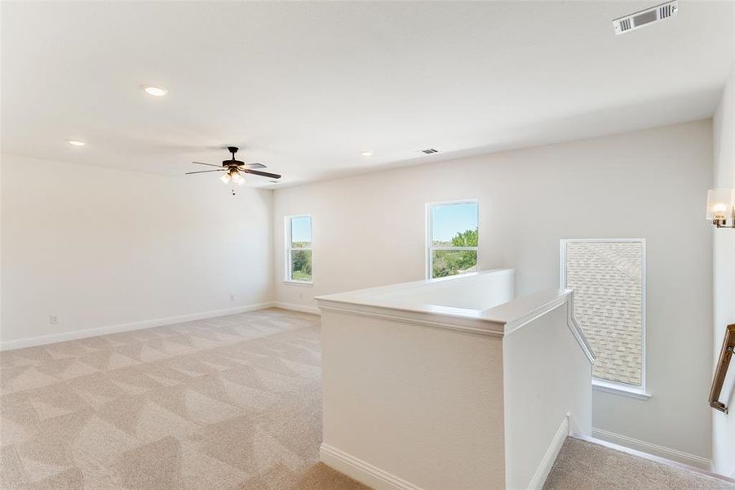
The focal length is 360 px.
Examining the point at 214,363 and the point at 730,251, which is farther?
the point at 214,363

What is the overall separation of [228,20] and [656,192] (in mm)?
4405

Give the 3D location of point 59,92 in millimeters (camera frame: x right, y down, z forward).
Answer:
(-2507, -1237, 2939)

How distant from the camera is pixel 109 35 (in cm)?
216

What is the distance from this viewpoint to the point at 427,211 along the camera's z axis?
5.78m

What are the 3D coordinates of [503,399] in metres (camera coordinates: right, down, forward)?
(0.62, 0.70, 1.63)

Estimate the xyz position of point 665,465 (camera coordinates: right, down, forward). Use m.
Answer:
(1.82, 1.34, 2.21)

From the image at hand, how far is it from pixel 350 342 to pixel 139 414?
2.21 meters

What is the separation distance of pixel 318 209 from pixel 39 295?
4562 millimetres

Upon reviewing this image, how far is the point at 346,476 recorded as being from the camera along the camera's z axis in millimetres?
2240

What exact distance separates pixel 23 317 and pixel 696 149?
28.3 ft

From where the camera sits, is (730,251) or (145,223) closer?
(730,251)

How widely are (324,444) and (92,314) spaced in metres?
5.28

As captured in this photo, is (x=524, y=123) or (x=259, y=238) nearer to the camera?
(x=524, y=123)

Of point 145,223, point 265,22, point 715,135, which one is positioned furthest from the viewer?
point 145,223

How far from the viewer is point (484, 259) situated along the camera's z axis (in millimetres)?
5176

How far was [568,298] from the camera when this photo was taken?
265cm

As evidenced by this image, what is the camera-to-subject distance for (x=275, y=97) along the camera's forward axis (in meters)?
3.09

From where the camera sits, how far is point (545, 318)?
7.10 ft

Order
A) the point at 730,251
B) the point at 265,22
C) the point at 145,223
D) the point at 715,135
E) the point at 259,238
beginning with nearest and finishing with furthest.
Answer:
the point at 265,22 → the point at 730,251 → the point at 715,135 → the point at 145,223 → the point at 259,238

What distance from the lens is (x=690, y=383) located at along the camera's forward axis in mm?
3721

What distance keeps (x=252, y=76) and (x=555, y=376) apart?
2993 mm

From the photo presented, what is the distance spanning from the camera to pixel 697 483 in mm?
2041
